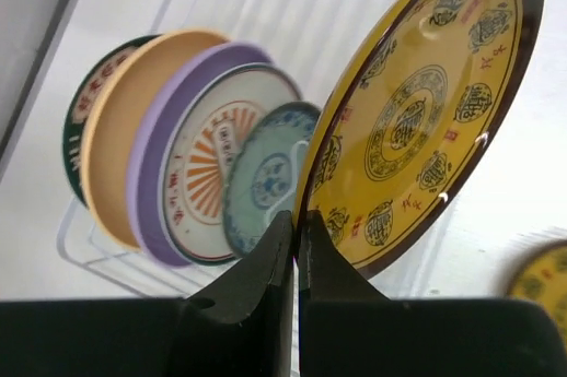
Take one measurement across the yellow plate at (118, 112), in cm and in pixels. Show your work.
Actual span ≈ 15.2 cm
Edge pixels: (96, 221), (178, 31)
Apparent span = sqrt((178 - 96)^2 + (221 - 31)^2) = 207 px
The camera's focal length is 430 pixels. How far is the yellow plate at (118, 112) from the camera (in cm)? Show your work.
Depth = focal length * actual span / apparent span = 430 * 15.2 / 207 = 31.6 cm
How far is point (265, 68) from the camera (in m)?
0.357
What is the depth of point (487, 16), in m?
0.184
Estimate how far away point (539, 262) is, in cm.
40.3
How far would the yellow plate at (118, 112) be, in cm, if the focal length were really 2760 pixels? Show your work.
Depth = focal length * actual span / apparent span = 2760 * 15.2 / 207 = 202.7 cm
